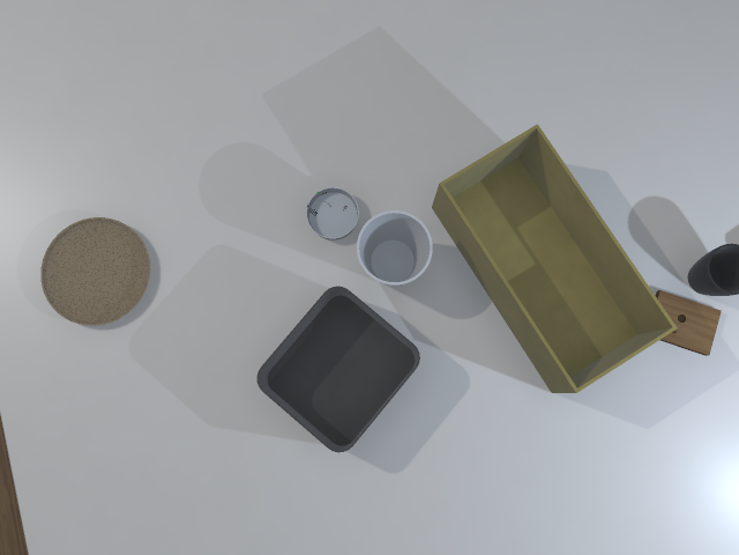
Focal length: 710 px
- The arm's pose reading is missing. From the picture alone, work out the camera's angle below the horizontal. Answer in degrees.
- ~81°
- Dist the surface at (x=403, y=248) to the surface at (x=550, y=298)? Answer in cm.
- ~18.7 centimeters
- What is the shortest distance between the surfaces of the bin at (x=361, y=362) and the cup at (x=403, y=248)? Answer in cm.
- ~2.7 centimeters
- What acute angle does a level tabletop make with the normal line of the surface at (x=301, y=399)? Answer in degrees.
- ~90°
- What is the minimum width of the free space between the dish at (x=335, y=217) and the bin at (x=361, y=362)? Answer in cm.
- ~6.5 centimeters
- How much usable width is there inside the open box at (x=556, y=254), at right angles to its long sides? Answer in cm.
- ~12.1 centimeters
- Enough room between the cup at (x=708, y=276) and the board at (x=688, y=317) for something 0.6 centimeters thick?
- yes
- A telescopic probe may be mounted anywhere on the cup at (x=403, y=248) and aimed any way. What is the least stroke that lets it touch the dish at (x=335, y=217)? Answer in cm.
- ~2.8 centimeters
